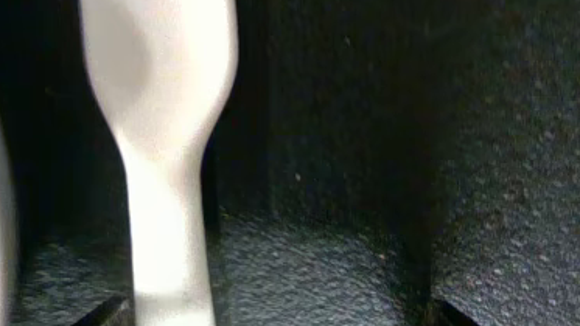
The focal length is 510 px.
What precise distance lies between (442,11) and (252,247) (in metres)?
0.06

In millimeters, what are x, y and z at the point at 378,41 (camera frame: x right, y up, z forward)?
(16, 22, 91)

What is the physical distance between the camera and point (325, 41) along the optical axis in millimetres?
91

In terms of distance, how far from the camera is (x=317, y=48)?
9.2 centimetres

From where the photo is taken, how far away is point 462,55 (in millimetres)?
92

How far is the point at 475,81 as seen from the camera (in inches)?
3.69

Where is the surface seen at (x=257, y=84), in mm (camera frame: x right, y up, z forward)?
(-6, 15, 93)

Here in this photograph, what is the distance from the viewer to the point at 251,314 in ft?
0.34

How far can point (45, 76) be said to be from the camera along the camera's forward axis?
9.2 centimetres

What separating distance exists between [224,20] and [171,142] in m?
0.02

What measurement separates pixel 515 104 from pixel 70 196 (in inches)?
3.42

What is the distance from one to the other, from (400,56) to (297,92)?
0.02m

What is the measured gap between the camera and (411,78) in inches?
3.67

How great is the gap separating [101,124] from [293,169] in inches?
1.47

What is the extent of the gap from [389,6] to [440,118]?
0.02 m

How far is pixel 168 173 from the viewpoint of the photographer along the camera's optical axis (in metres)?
0.09

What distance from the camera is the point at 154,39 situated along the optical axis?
3.44 inches

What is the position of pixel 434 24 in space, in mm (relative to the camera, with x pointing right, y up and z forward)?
(26, 25, 91)
